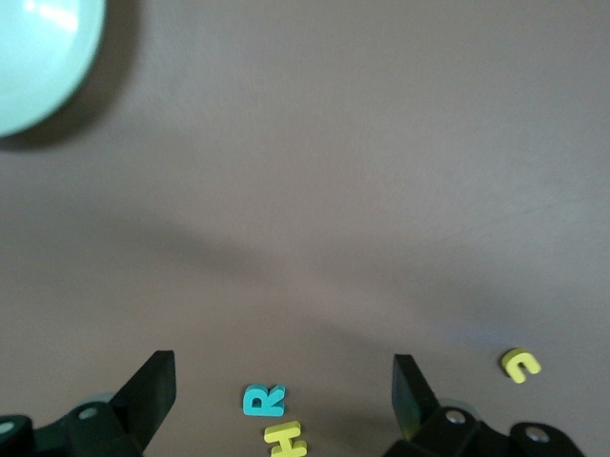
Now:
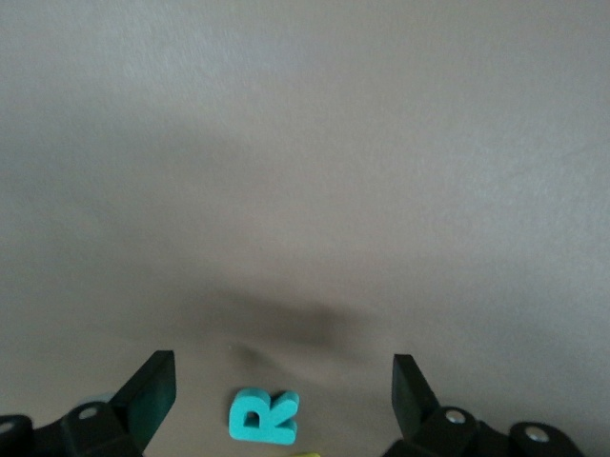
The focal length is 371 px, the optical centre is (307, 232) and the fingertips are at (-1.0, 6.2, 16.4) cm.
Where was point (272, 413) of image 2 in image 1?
[269, 398]
